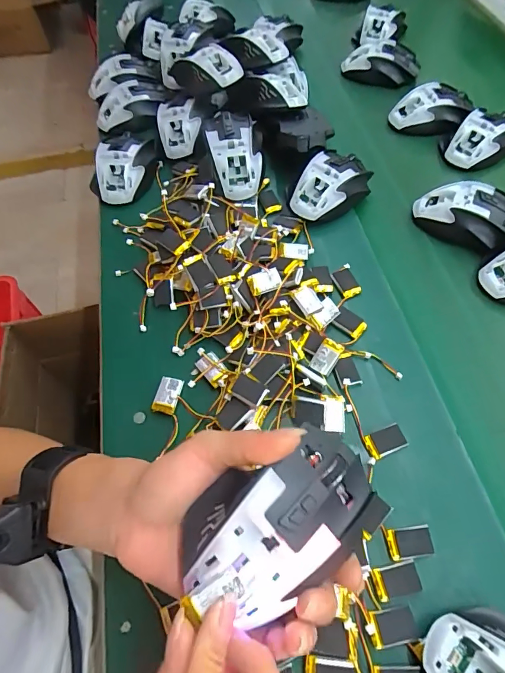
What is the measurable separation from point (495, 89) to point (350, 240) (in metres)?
0.544

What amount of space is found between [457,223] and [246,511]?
0.387 m

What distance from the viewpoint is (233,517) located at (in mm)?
210

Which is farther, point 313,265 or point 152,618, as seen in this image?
point 313,265

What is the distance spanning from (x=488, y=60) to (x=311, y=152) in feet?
1.743

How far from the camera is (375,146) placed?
586mm

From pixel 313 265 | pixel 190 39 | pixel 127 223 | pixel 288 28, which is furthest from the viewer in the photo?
pixel 288 28

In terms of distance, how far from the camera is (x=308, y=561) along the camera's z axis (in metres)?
0.206

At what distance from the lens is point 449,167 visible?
52.2 cm

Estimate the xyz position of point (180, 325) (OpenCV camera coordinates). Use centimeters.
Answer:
(-7.1, -1.2, 40.4)

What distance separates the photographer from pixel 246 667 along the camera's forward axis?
0.615ft

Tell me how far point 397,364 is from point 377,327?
0.144ft

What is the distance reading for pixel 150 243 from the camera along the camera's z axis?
0.452 m

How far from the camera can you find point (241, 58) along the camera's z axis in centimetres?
54.4

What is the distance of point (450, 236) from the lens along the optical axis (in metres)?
0.446

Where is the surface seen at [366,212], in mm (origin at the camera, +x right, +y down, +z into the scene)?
(144, -157, 498)

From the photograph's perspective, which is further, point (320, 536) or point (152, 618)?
point (152, 618)

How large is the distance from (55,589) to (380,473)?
29.3 cm

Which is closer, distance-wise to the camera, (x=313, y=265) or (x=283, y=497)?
(x=283, y=497)

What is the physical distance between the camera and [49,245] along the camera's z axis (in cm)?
158.4

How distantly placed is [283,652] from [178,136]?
1.759 ft

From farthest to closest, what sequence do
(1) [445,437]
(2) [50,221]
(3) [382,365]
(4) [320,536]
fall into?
(2) [50,221] → (3) [382,365] → (1) [445,437] → (4) [320,536]

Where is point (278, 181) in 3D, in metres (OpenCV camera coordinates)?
(0.034, -0.197, 0.502)
